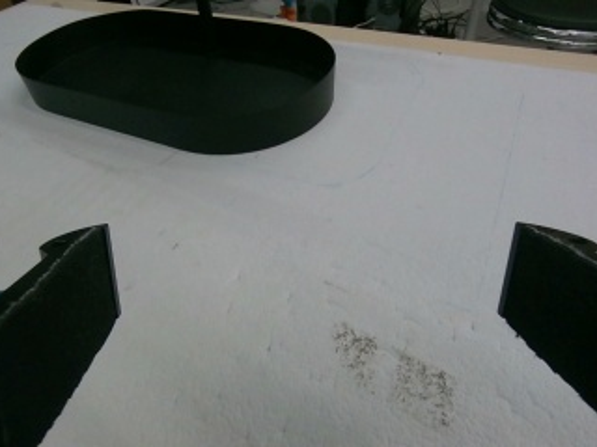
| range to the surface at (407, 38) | 17.3 in |
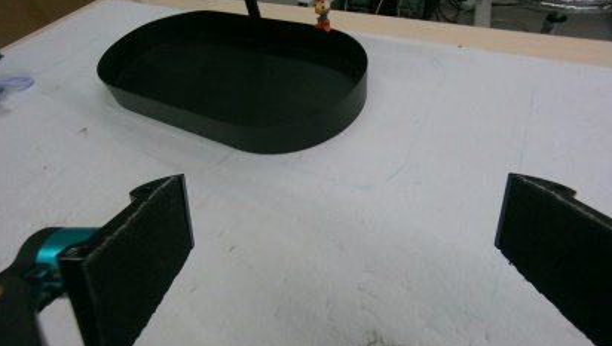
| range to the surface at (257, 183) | 9.4 in |
